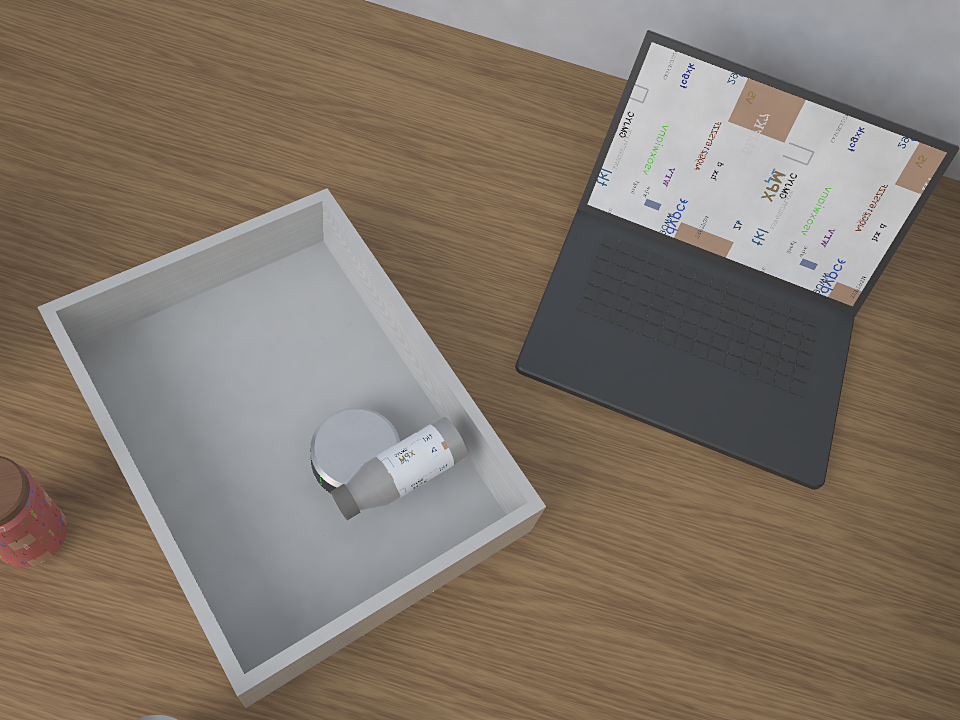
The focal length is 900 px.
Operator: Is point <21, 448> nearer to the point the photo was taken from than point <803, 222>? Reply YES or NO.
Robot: YES
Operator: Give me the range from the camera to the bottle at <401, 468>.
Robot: 80.0 centimeters
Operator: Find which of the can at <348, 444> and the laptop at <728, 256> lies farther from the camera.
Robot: the laptop
